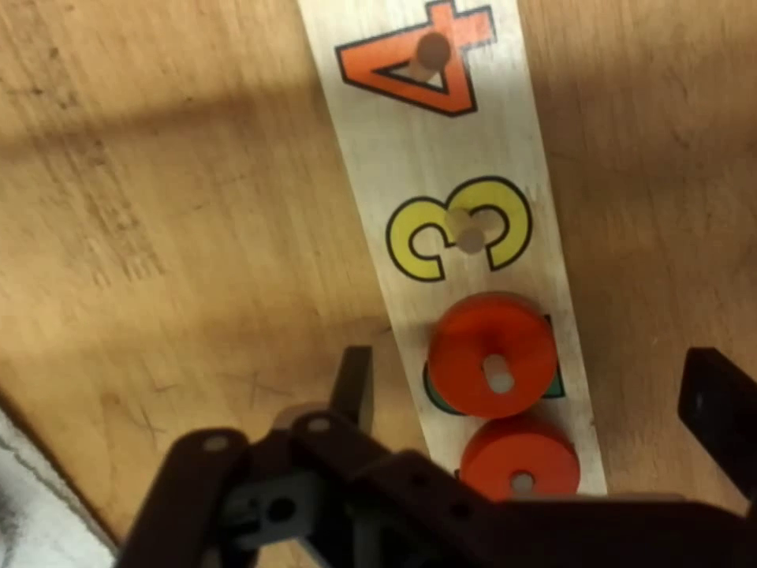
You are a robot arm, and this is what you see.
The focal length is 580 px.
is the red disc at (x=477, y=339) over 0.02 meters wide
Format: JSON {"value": true}
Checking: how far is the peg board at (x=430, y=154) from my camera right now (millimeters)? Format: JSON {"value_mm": 167}
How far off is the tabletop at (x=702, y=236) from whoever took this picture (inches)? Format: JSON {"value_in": 7.0}
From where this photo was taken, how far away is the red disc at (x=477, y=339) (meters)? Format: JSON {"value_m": 0.171}
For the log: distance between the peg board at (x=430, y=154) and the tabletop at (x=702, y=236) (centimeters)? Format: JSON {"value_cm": 8.8}
